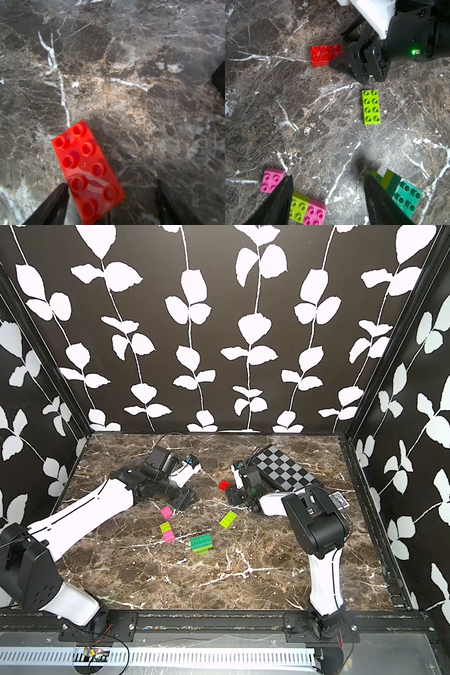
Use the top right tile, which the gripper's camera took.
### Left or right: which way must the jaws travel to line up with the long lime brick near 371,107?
right

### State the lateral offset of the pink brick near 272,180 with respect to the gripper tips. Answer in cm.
9.2 to the left

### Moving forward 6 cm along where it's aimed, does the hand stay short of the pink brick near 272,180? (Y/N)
Y.

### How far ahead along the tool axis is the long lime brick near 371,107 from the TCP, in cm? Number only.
16.2

